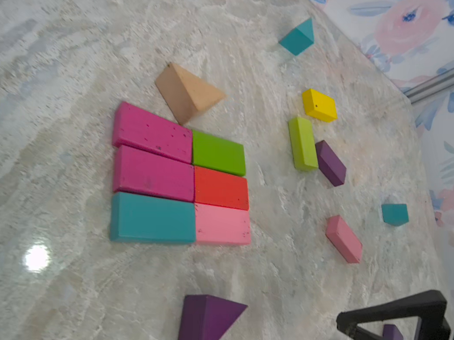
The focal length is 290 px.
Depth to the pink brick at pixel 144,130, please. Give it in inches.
That's 8.4 in.
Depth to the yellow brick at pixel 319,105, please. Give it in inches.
That's 15.7 in.
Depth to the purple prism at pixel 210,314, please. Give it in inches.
That's 7.9 in.
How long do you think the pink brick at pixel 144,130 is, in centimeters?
Around 6.2 cm long.
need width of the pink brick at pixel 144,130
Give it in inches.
My estimate is 1.1 in.
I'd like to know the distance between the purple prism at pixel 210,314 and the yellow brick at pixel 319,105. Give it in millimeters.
roughly 314 mm
